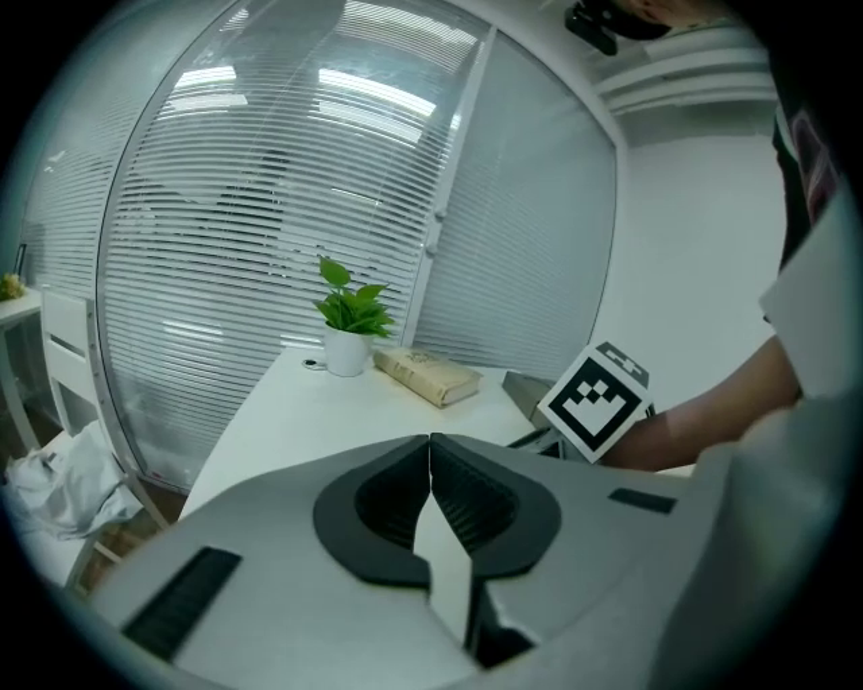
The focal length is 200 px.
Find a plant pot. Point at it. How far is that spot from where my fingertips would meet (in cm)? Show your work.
Where the fingertips would meet: pixel (444, 434), depth ≈ 11.0 cm
Plant pot: pixel (348, 351), depth ≈ 37.3 cm
Ahead = object depth - fingertip depth = 37.3 - 11.0 = 26.3 cm
Right of the fingertips ≈ -16.5 cm
Down from the fingertips ≈ -3.5 cm
Distance = sqrt(ahead^2 + right^2 + down^2) = sqrt(26.3^2 + (-16.5)^2 + (-3.5)^2) = 31.2 cm
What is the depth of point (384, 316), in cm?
43.7
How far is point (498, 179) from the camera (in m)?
0.563
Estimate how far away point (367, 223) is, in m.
0.467
